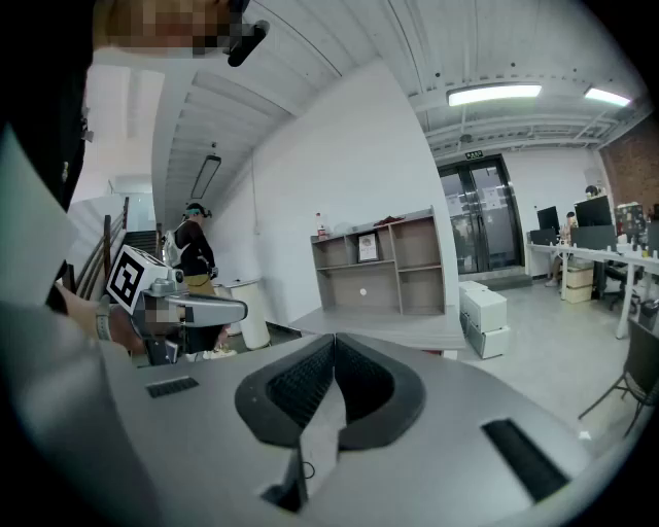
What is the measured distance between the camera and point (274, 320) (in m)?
1.962

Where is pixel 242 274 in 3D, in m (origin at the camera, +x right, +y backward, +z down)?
(-1.514, -2.381, 0.249)

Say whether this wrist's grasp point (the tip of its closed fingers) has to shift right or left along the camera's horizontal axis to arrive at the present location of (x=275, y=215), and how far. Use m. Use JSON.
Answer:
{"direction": "left", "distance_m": 0.655}

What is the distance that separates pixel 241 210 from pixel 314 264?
1.821 metres

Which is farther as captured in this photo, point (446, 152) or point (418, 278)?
point (446, 152)

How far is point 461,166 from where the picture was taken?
7.959 ft

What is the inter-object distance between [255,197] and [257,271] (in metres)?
1.031

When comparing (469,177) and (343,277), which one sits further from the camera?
(469,177)

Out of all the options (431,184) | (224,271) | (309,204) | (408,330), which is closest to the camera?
(408,330)

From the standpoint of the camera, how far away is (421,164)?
2.704 ft

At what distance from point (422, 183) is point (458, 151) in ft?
9.773

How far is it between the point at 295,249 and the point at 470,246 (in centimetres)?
328.1

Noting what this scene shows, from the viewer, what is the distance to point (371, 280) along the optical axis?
1125 millimetres

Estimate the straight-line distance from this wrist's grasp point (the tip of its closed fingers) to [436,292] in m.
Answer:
1.028

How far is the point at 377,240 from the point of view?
1058mm

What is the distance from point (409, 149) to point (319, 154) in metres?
0.781

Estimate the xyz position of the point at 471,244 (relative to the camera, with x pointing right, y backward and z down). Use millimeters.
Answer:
(2765, -2497, -301)

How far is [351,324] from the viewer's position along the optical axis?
899 mm

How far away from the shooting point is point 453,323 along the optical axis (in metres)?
0.625

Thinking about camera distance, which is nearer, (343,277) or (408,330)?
(408,330)

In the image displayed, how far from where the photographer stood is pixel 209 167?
1554mm

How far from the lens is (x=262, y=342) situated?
147.8 cm

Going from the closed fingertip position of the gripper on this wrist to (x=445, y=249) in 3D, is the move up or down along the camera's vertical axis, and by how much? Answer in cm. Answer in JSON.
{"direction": "up", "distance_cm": 11.3}

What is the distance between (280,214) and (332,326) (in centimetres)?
130.6

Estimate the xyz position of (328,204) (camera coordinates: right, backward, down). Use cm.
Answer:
(-3.3, -126.4, -46.5)

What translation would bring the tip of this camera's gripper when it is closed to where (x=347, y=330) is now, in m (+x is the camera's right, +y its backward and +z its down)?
(0.090, -0.720, 0.350)

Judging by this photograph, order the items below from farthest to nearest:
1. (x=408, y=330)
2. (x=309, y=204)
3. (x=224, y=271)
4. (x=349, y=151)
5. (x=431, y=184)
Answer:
(x=224, y=271), (x=309, y=204), (x=349, y=151), (x=431, y=184), (x=408, y=330)
